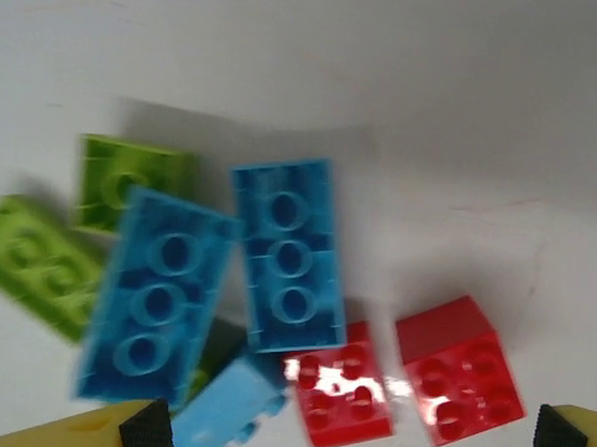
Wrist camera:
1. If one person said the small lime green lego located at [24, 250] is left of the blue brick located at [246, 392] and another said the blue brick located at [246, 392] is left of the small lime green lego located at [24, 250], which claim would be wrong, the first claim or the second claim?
the second claim
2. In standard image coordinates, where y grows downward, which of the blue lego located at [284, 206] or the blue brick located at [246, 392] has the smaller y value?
the blue lego
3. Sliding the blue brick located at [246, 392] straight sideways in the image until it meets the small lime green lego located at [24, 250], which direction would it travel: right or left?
left
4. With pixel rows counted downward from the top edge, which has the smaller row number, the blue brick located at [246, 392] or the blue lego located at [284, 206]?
the blue lego
